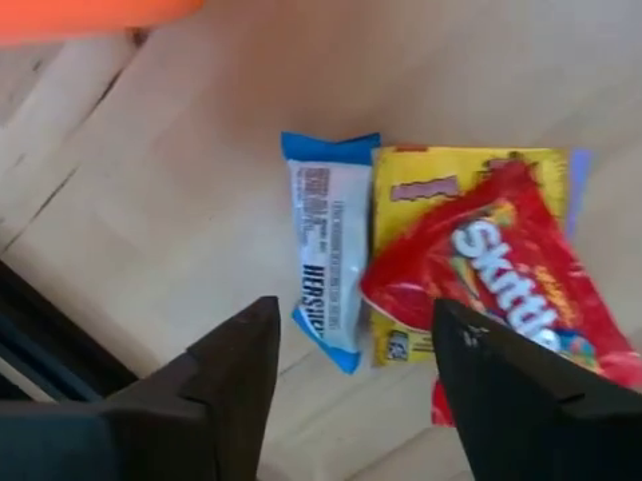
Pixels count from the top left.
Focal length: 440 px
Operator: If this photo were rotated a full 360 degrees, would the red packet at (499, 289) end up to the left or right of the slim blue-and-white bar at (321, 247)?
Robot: right
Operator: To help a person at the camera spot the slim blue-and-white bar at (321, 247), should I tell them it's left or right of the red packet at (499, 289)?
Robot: left
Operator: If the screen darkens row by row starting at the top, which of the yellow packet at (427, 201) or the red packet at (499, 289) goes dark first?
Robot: the yellow packet
